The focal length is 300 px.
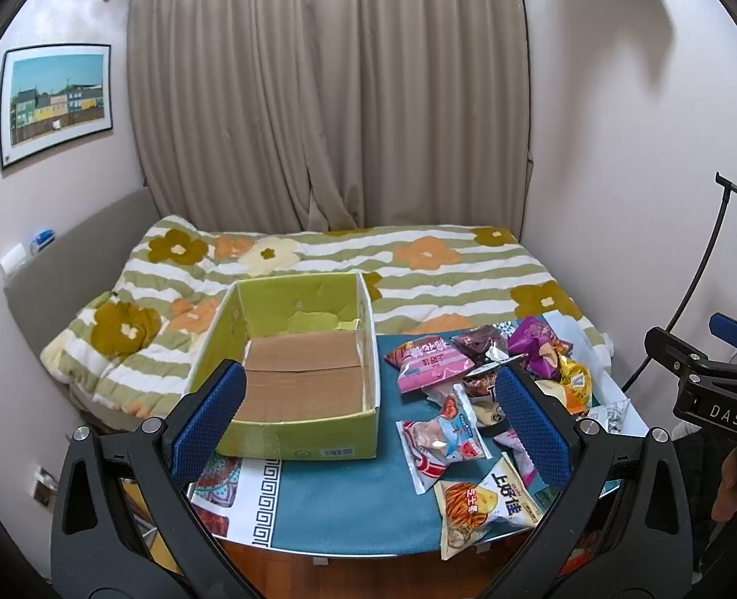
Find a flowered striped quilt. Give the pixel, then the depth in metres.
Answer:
(420,268), 1.095 metres

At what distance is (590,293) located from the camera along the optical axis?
34.29 inches

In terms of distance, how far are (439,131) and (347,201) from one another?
0.572 meters

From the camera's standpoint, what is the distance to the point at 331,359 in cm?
50.1

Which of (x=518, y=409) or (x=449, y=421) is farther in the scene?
(x=449, y=421)

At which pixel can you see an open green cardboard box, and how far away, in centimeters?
(302, 436), 30.7 centimeters

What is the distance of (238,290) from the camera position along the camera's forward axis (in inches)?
19.92

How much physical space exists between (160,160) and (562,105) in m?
1.920

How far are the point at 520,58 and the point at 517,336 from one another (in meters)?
1.403

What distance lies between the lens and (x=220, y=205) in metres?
1.309

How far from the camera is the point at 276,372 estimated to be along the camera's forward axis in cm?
47.5

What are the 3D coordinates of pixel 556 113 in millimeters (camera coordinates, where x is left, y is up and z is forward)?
(-815, 790, 892)

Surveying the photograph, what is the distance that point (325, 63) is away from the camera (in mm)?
1023

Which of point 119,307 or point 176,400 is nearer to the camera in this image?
point 176,400

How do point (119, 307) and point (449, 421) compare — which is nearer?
point (449, 421)

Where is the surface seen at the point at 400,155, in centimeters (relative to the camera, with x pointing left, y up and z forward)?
(-15.0, 66.6, 125.7)

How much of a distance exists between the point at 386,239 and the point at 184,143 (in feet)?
3.705

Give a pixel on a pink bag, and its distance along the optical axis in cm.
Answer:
(427, 366), 41.4 cm

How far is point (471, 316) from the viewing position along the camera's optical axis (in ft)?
2.793

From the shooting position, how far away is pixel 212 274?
1056 millimetres

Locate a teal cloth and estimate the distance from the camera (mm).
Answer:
(343, 508), 294 mm
